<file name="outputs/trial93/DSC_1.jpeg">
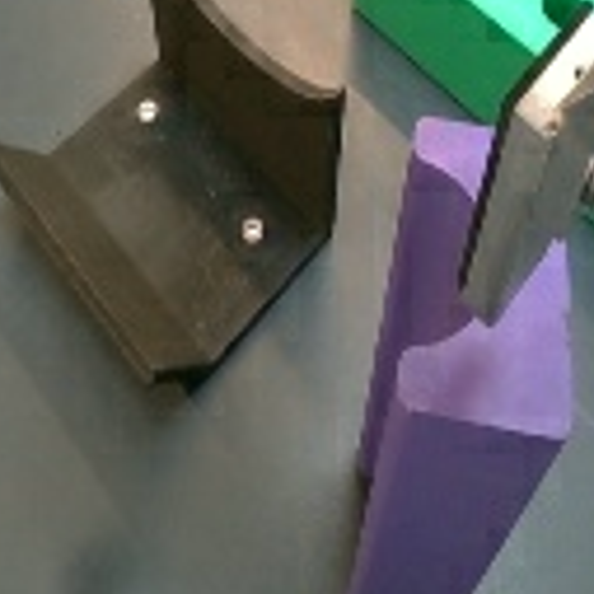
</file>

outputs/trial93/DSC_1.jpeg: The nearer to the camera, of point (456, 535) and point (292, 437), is point (456, 535).
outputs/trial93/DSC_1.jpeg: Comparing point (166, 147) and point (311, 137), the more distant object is point (166, 147).
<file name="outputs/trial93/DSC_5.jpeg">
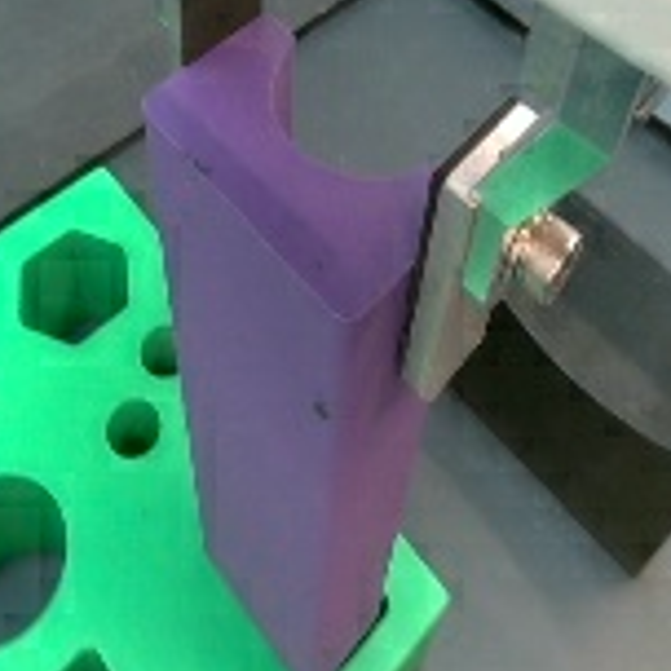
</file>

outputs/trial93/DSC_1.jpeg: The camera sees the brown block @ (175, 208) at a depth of 33.9 centimeters.
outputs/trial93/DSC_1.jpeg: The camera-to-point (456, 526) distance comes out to 18.3 centimeters.
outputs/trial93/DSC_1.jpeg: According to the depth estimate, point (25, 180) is 31.3 centimeters from the camera.
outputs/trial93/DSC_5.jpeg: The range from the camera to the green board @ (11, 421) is 26.7 centimeters.
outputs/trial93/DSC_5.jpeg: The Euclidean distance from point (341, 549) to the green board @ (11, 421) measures 16.1 centimeters.
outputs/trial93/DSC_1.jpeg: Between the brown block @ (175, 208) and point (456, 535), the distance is 19.5 centimeters.
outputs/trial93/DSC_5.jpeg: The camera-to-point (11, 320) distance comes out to 29.1 centimeters.
